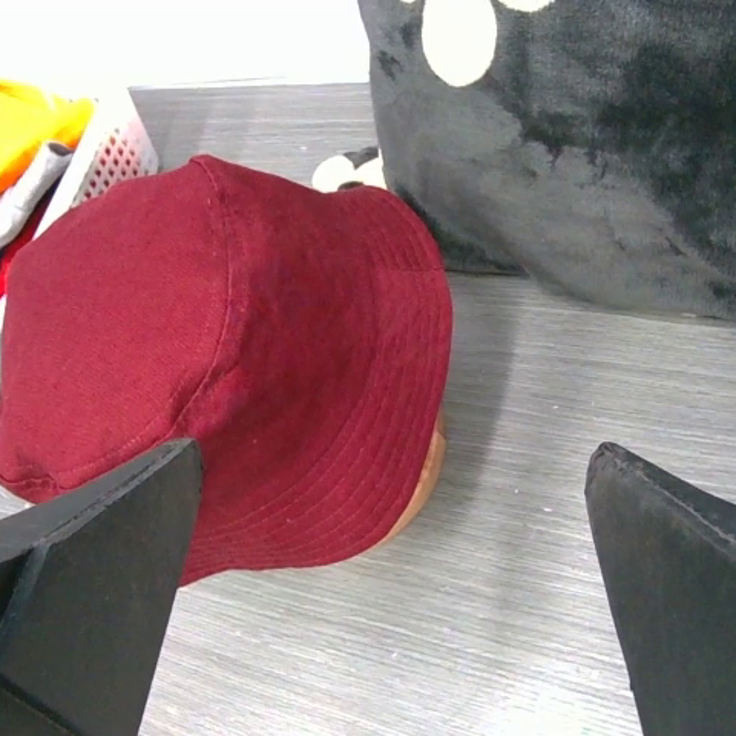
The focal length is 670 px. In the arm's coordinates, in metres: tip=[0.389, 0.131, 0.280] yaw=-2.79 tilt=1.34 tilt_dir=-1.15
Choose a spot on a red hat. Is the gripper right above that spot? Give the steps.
Red hat: at (226, 321)
Going straight down, the gripper lands at: (536, 603)
Error right in the picture ~ -0.075 m
Error up in the picture ~ 0.072 m
Picture right, in the arm's axes = (cos(yaw), sin(yaw)) = (cos(-2.79), sin(-2.79)) = (-0.939, -0.344)
Picture up, in the arm's axes = (-sin(yaw), cos(yaw)) = (0.344, -0.939)
Move = error right * picture right + error up * picture up = -0.075 * (-0.939, -0.344) + 0.072 * (0.344, -0.939) = (0.095, -0.042) m
Goal = tip + move = (0.389, 0.131) + (0.095, -0.042) = (0.484, 0.089) m
Length of the move = sqrt(0.095**2 + (-0.042)**2) = 0.104 m
Lined up (within 0.02 m)? 0.104 >= 0.02, so no
